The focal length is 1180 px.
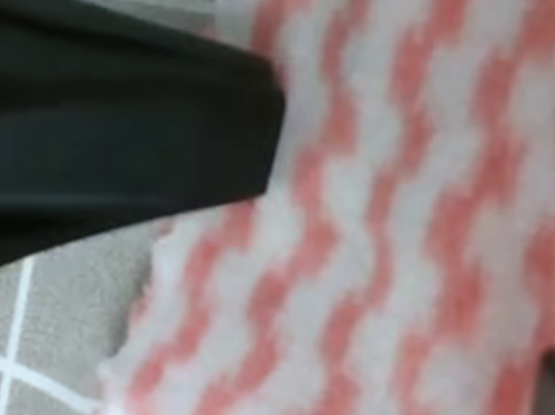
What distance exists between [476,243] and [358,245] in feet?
0.067

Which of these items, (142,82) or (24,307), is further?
(24,307)

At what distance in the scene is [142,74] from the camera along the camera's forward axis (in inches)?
6.75

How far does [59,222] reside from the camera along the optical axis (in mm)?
178

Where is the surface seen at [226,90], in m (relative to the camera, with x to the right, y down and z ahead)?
(-0.008, -0.018, 0.179)

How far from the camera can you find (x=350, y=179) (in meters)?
0.195

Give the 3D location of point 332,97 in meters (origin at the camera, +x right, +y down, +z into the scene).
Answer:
(0.009, -0.018, 0.197)

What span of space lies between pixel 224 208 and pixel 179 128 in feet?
0.104

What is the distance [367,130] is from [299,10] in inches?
0.97

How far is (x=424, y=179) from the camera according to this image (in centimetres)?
18.8

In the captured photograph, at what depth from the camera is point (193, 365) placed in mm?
206

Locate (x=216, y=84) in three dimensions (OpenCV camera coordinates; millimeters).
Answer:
(-9, -19, 177)

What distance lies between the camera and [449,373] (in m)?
0.181

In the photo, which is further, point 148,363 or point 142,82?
point 148,363

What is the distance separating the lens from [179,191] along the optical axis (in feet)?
0.600

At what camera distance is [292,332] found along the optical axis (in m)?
0.197

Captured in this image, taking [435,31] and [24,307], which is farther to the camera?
[24,307]

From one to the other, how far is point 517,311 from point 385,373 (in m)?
0.022

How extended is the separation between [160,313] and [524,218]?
6.9 centimetres

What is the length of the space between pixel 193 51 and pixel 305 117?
0.029 m

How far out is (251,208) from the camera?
204 mm
